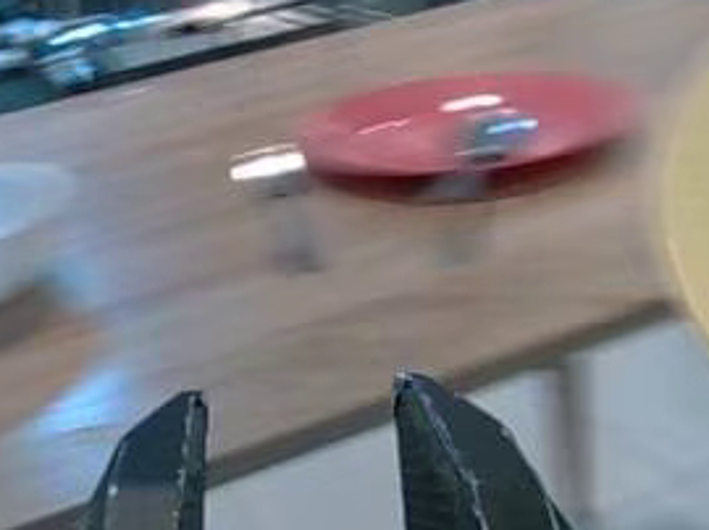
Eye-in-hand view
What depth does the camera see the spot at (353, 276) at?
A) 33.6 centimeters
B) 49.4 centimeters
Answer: B) 49.4 centimeters
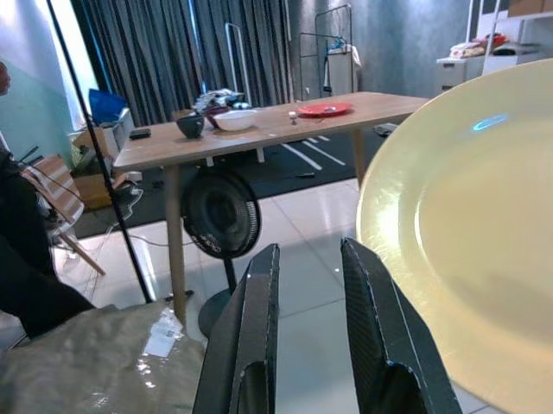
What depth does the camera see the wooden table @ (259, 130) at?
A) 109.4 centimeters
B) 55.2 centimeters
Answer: A) 109.4 centimeters
